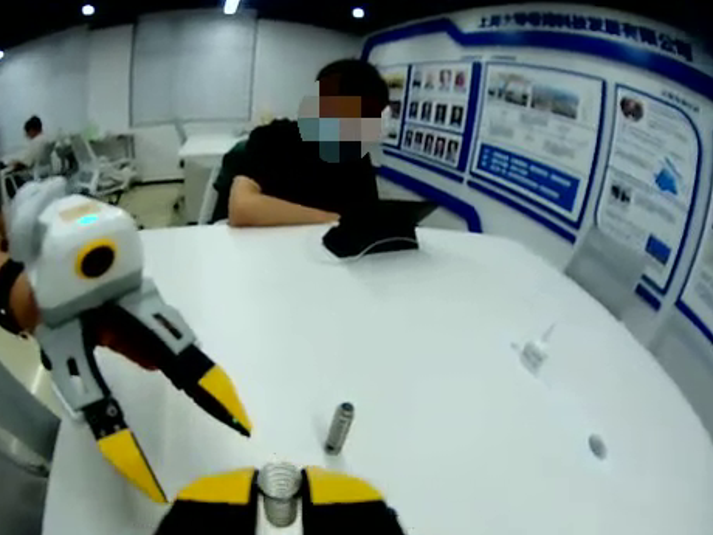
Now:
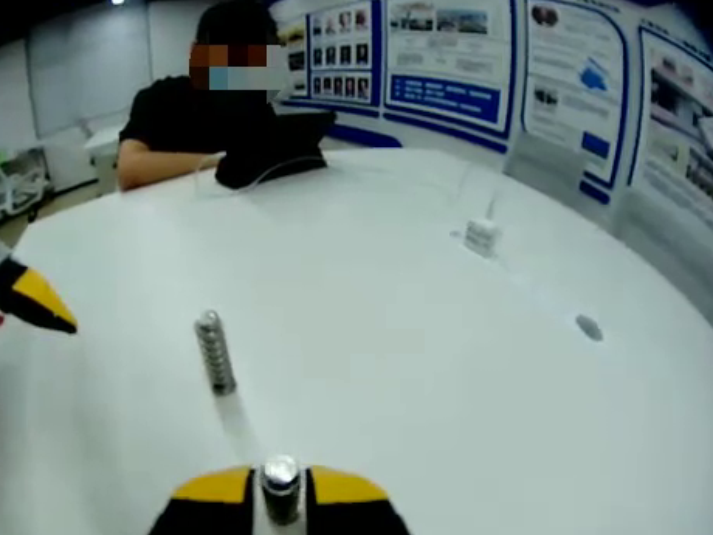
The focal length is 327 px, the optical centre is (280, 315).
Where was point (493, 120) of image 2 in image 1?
[568, 208]
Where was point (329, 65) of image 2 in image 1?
[423, 121]
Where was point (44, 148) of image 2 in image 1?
[134, 136]
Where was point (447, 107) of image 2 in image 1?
[527, 187]
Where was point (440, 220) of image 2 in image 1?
[505, 328]
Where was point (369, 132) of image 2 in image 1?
[451, 197]
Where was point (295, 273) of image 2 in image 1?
[388, 361]
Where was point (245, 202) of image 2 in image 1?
[345, 270]
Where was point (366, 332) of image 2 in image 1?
[433, 424]
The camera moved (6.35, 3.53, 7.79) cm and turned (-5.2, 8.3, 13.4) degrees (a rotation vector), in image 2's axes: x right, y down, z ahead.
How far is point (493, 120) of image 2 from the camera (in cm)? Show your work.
In image 1: (568, 208)
Lens distortion: too large to triangulate
Depth by eye ≈ 147.2 cm
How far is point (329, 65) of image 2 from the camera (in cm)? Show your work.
In image 1: (423, 121)
Lens distortion: too large to triangulate
Depth by eye ≈ 255.0 cm
